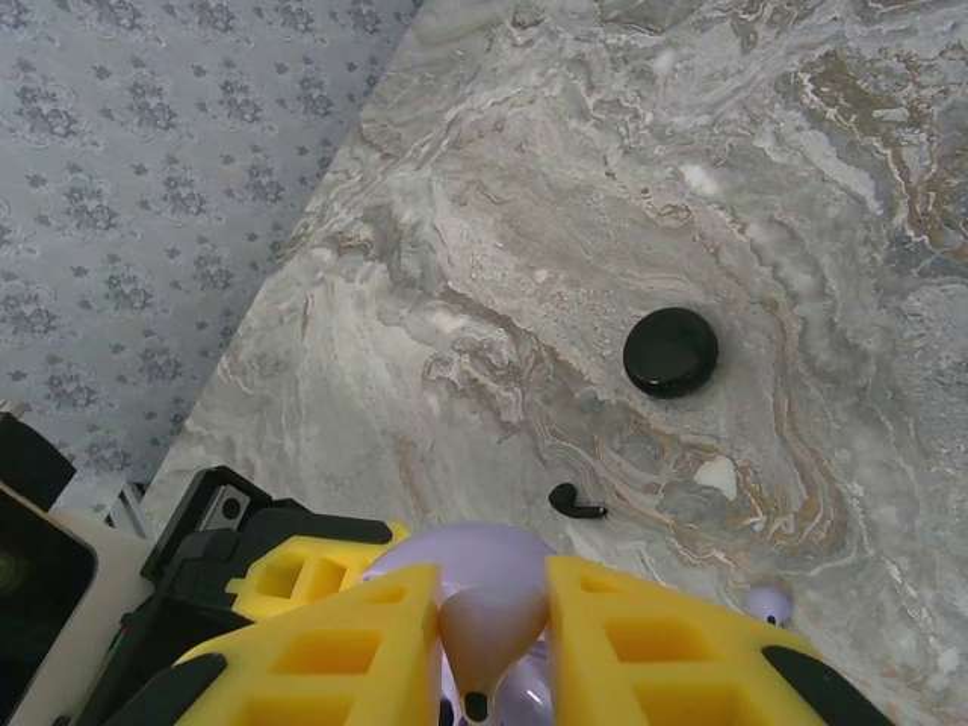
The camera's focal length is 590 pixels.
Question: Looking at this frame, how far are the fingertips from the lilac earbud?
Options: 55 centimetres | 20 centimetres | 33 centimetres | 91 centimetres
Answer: 20 centimetres

